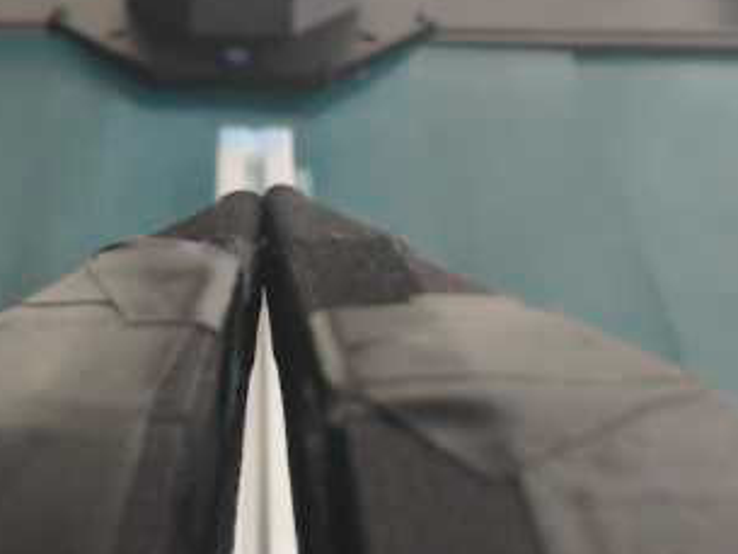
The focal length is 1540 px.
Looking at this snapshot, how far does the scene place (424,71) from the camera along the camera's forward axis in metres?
0.67

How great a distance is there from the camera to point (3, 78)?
2.070 ft

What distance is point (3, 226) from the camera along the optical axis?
54.0 centimetres

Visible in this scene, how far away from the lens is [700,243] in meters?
0.58

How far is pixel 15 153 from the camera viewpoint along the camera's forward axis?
22.88 inches

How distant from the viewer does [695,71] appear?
70.4cm

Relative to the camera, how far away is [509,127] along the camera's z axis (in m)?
0.63

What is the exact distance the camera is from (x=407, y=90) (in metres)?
0.65
